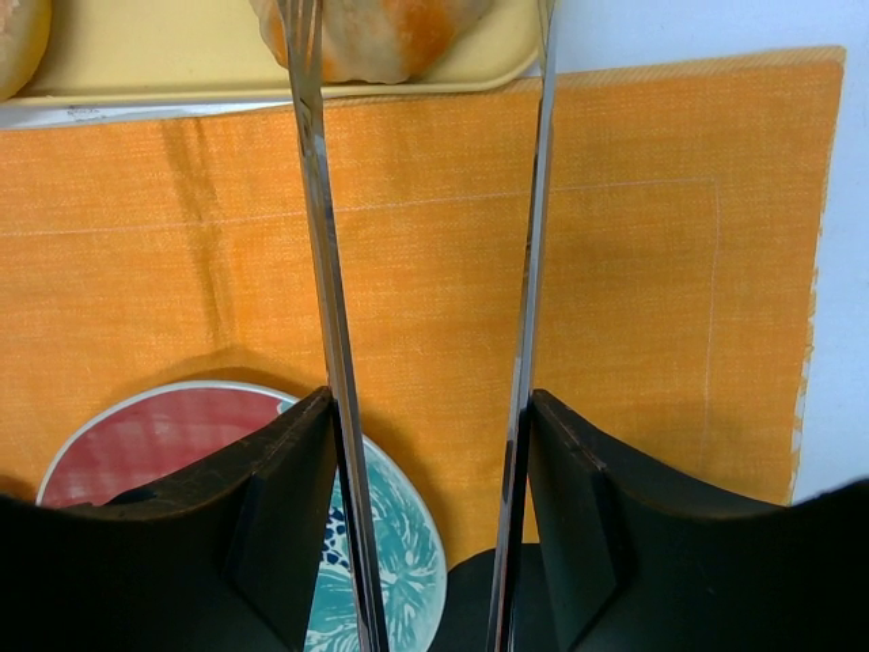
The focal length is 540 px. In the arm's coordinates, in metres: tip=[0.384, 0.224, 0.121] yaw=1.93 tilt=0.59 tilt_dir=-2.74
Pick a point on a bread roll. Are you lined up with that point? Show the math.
Bread roll: pixel (374, 27)
Spot straight below the gripper: (440, 305)
Offset right in the picture ≈ -0.024 m
Offset up in the picture ≈ 0.116 m
Picture right, in the arm's axes = (cos(yaw), sin(yaw)) = (cos(1.93), sin(1.93)) = (-0.352, 0.936)
Picture up, in the arm's axes = (-sin(yaw), cos(yaw)) = (-0.936, -0.352)
Move = offset right × picture right + offset up × picture up = -0.024 × (-0.352, 0.936) + 0.116 × (-0.936, -0.352) = (-0.100, -0.063) m
Goal = tip + move = (0.384, 0.224) + (-0.100, -0.063) = (0.284, 0.161) m
Distance to move = √((-0.100)² + (-0.063)²) = 0.118 m
Lined up (within 0.02 m)? 0.118 ≥ 0.02, so no
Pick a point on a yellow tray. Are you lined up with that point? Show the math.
Yellow tray: pixel (136, 61)
Spot straight below the gripper: (440, 305)
Offset right in the picture ≈ -0.135 m
Offset up in the picture ≈ 0.113 m
Picture right, in the arm's axes = (cos(yaw), sin(yaw)) = (cos(1.93), sin(1.93)) = (-0.352, 0.936)
Picture up, in the arm's axes = (-sin(yaw), cos(yaw)) = (-0.936, -0.352)
Move = offset right × picture right + offset up × picture up = -0.135 × (-0.352, 0.936) + 0.113 × (-0.936, -0.352) = (-0.058, -0.166) m
Goal = tip + move = (0.384, 0.224) + (-0.058, -0.166) = (0.326, 0.058) m
Distance to move = √((-0.058)² + (-0.166)²) = 0.176 m
Lined up (within 0.02 m)? 0.176 ≥ 0.02, so no
